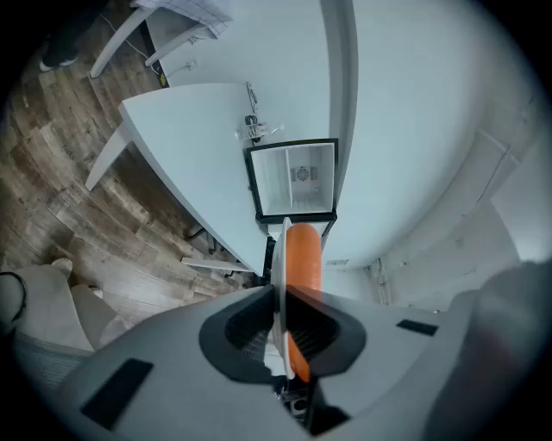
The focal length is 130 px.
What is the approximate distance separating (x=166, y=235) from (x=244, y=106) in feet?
3.20

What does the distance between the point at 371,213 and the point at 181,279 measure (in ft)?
7.36

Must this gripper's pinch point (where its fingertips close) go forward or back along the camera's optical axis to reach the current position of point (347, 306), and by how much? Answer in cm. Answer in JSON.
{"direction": "back", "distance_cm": 4.5}

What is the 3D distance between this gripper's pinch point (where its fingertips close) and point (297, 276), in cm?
1.6

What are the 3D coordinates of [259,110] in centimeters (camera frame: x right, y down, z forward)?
(-14.3, -88.4, 85.3)

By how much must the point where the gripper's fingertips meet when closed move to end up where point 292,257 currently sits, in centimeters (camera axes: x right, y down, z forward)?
(0.8, -1.6, 1.6)

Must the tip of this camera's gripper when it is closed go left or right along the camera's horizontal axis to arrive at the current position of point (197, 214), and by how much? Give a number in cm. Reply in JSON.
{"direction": "left", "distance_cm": 22.2}

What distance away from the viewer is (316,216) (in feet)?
2.45

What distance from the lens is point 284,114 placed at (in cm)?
87.8

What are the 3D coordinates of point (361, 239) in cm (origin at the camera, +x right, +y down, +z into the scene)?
(155.9, 33.5, 214.2)

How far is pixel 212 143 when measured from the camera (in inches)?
14.76

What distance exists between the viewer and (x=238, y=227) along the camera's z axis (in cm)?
55.6

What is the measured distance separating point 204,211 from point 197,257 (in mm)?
855

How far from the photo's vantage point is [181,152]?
0.813 ft

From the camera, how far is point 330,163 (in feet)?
2.08

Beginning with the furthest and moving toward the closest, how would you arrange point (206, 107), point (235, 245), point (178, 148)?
point (235, 245)
point (206, 107)
point (178, 148)

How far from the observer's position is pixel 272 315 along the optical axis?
0.10 m

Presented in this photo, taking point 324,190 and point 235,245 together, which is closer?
point 235,245

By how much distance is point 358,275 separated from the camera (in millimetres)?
3501

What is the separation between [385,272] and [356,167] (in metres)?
3.20

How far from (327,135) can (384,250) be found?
2994 millimetres

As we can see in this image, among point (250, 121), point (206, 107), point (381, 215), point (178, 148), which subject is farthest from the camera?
point (381, 215)

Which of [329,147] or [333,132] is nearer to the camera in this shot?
[329,147]

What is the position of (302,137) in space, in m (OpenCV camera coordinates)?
(0.220, -0.731, 1.012)

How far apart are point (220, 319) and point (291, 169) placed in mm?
894

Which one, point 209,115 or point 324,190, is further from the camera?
point 324,190

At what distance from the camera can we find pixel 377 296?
285.1 centimetres
